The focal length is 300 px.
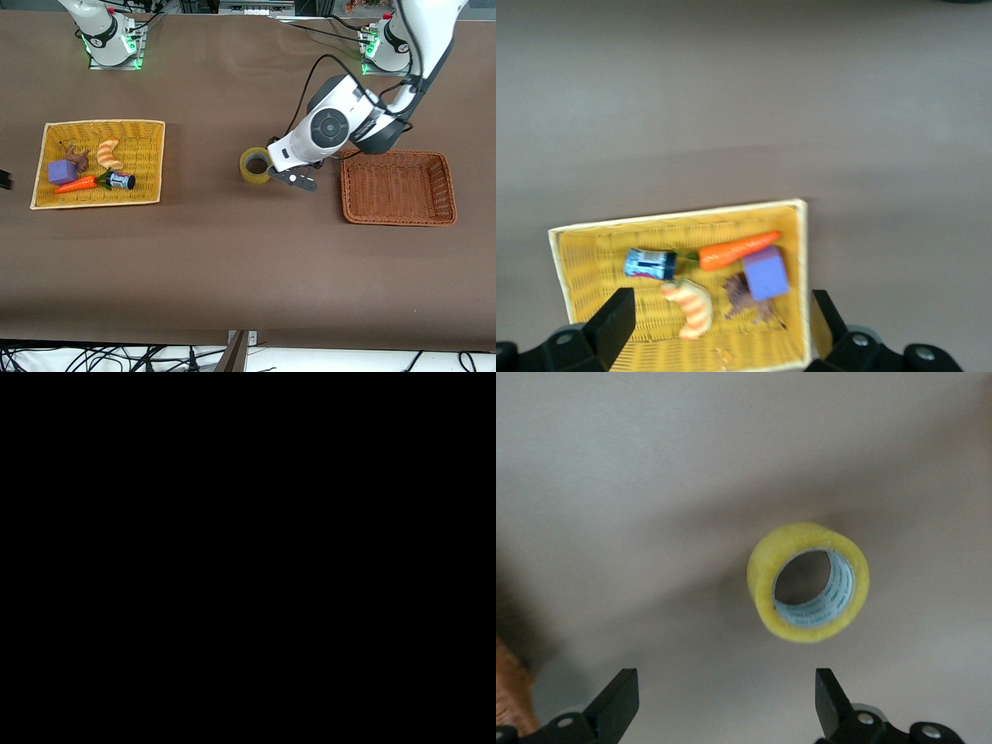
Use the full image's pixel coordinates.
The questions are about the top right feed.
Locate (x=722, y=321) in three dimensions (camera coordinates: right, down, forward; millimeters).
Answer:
(-44, 246, 547)

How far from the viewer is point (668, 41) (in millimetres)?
469

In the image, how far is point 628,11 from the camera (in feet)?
1.509

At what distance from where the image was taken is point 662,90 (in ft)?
1.580

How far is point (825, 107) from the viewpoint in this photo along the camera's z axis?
493 millimetres

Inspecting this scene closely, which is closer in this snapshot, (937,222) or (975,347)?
(937,222)

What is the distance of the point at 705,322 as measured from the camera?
1.684 ft

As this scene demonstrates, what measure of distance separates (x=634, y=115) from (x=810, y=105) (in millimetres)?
289

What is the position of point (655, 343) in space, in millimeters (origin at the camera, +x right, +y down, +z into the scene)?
(-165, 288, 547)

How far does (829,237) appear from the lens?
0.531 m

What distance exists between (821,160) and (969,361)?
1.624ft

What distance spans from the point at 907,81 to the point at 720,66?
30.7 cm

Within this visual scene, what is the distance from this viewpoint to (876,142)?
1.657 feet

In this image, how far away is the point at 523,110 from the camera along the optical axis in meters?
0.481

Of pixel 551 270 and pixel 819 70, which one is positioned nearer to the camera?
pixel 819 70

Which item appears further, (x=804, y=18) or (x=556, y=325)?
(x=556, y=325)

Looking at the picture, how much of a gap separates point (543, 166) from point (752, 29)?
40.9 cm
